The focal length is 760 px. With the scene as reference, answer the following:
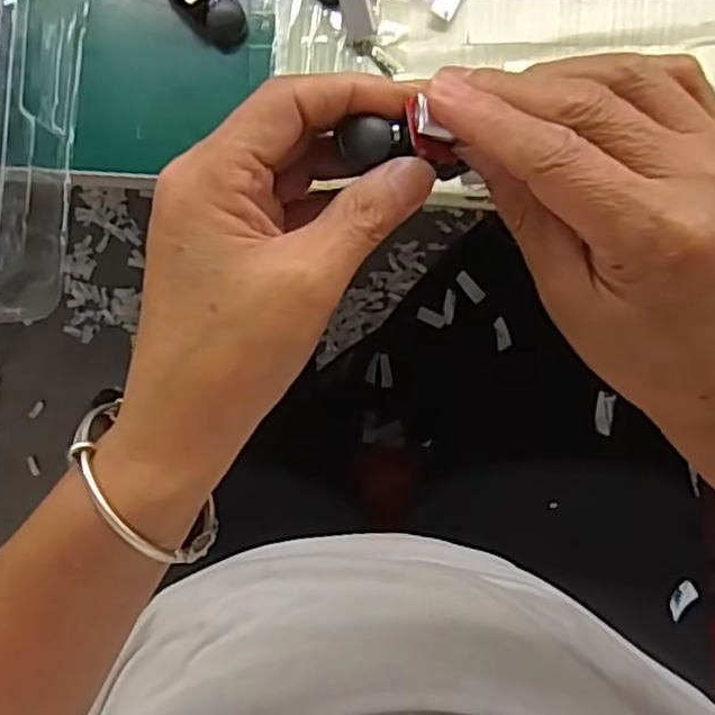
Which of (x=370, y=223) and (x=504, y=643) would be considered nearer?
(x=370, y=223)

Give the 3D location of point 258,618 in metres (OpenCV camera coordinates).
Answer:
(-0.051, 0.131, 0.394)

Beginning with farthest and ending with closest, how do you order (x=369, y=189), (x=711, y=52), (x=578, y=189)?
(x=711, y=52) → (x=369, y=189) → (x=578, y=189)

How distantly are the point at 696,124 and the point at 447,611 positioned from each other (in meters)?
0.246

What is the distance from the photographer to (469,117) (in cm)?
23.0

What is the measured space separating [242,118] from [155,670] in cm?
29.9

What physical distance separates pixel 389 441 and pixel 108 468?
0.420 meters

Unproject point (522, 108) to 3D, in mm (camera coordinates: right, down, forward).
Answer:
(49, -75, 228)

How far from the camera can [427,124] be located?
0.241 m

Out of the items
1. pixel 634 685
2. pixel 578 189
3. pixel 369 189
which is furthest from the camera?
pixel 634 685

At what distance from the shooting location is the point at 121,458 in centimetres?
24.2

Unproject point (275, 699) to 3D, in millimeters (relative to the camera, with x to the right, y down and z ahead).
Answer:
(-37, 151, 348)

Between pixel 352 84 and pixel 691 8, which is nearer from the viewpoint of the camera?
pixel 352 84

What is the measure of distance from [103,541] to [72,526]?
0.037ft

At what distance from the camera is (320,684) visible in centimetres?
34.8

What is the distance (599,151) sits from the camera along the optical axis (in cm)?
22.0

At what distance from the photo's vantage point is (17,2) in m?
0.313

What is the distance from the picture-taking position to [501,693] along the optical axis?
1.134 ft

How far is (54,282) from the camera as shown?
332 millimetres

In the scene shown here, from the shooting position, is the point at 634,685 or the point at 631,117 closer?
the point at 631,117

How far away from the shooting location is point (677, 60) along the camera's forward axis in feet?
0.780

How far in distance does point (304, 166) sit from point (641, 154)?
11.1cm

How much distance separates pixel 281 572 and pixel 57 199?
8.85 inches
